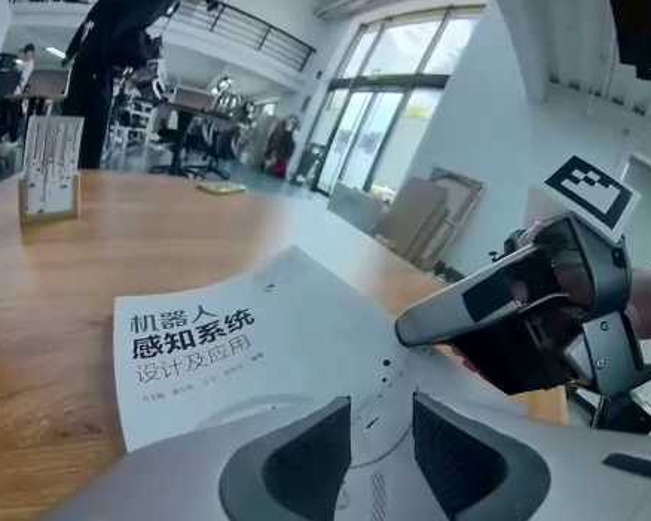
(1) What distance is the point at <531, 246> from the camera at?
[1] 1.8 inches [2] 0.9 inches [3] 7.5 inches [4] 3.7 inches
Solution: [4]
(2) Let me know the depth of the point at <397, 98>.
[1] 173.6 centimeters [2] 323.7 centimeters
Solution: [2]
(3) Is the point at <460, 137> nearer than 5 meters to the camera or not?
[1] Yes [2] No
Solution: [1]
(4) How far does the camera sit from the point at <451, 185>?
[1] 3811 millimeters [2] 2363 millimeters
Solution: [2]
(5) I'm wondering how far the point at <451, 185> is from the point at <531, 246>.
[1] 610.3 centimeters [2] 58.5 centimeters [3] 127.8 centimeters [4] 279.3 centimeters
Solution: [4]
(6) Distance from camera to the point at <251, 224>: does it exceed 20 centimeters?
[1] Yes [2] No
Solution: [1]
